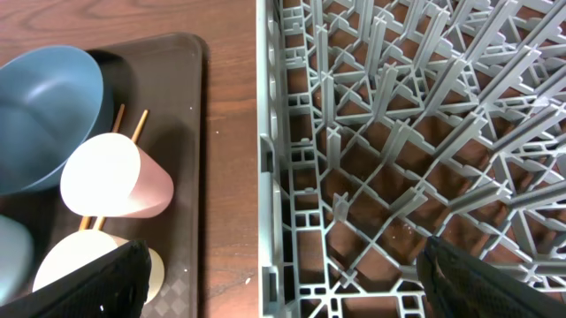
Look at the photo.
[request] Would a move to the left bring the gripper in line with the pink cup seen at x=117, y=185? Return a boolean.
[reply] true
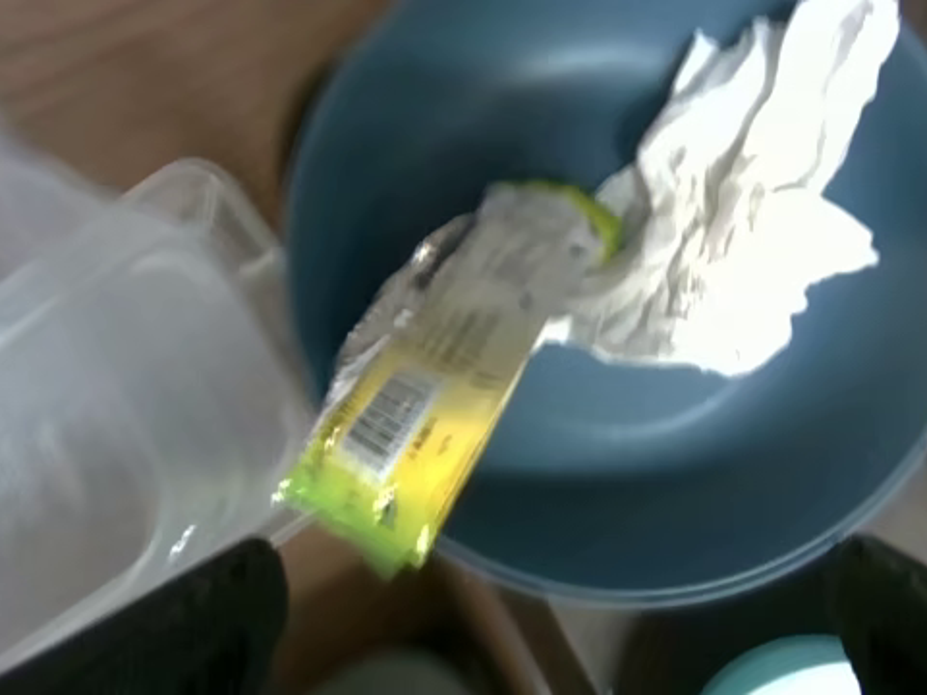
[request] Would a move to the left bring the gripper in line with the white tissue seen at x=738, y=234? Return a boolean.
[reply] false
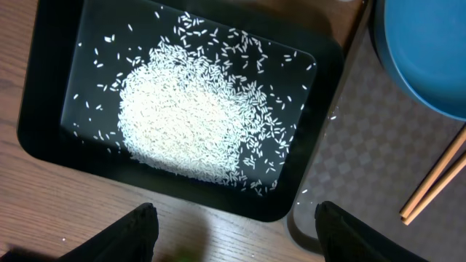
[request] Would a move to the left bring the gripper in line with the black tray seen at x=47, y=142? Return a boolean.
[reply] true
